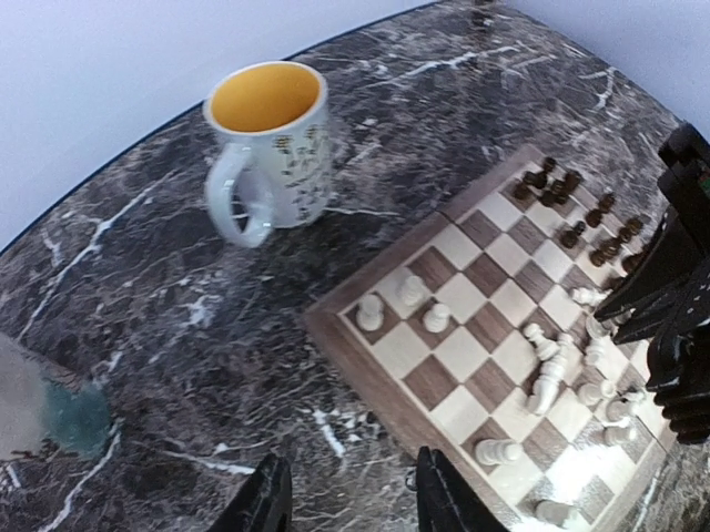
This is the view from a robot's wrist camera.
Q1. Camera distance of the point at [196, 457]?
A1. 24.8cm

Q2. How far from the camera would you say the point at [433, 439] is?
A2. 23.0cm

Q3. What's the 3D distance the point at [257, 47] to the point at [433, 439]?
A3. 49.3cm

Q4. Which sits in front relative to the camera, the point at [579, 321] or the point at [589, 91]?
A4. The point at [579, 321]

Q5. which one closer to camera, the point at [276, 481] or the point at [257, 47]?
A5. The point at [276, 481]

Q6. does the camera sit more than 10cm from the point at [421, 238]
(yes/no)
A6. Yes

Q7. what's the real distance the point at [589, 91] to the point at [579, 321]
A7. 38.1cm

